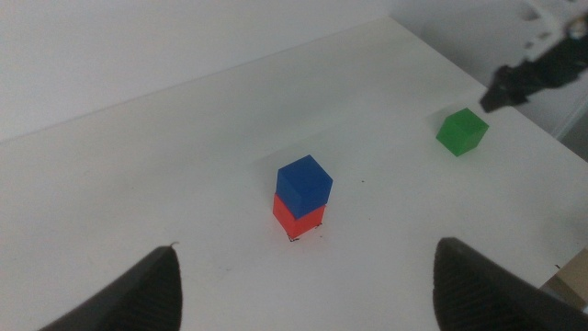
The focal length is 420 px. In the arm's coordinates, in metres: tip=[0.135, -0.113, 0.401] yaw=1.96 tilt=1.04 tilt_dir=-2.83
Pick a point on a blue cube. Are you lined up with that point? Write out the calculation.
Blue cube: pixel (305, 182)
Going straight down, the gripper lands: below the image
Error right in the image ≈ 0.044 m
Error up in the image ≈ 0.246 m
Image right, in the arm's axes = (cos(yaw), sin(yaw)) = (cos(1.96), sin(1.96)) = (-0.379, 0.925)
Image up, in the arm's axes = (-sin(yaw), cos(yaw)) = (-0.925, -0.379)
Move = error right × image right + error up × image up = 0.044 × (-0.379, 0.925) + 0.246 × (-0.925, -0.379) = (-0.244, -0.053) m
New position = tip + move = (0.135, -0.113) + (-0.244, -0.053) = (-0.109, -0.166) m
Length of the move = √((-0.244)² + (-0.053)²) = 0.250 m
Lined up (within 0.02 m)? 0.250 ≥ 0.02, so no
